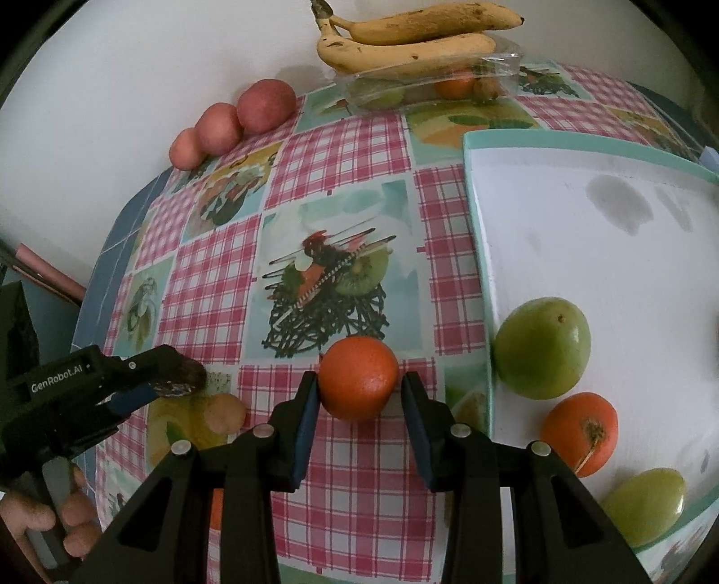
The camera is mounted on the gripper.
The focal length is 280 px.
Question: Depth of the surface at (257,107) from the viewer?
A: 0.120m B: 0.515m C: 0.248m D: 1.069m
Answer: C

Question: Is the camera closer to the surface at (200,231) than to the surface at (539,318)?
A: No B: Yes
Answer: A

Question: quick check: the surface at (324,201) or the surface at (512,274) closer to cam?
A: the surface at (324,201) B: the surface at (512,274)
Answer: B

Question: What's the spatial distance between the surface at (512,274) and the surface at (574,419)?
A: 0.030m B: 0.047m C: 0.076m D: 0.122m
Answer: C

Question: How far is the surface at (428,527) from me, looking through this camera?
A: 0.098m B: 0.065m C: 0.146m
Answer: A

